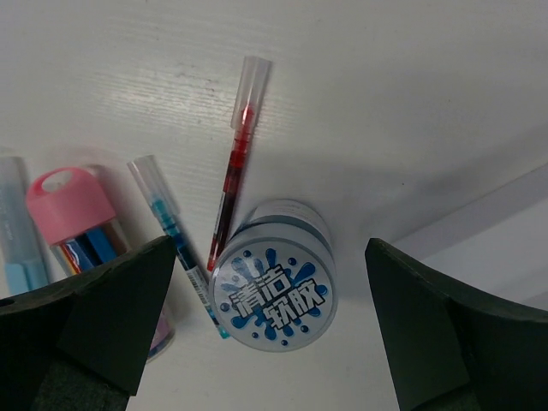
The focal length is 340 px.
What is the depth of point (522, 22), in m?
0.187
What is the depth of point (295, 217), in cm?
18.4
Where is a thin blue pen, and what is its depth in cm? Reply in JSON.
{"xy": [145, 171], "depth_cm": 22.1}
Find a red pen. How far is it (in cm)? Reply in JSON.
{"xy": [255, 68], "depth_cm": 20.1}
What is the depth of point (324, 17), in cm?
19.2
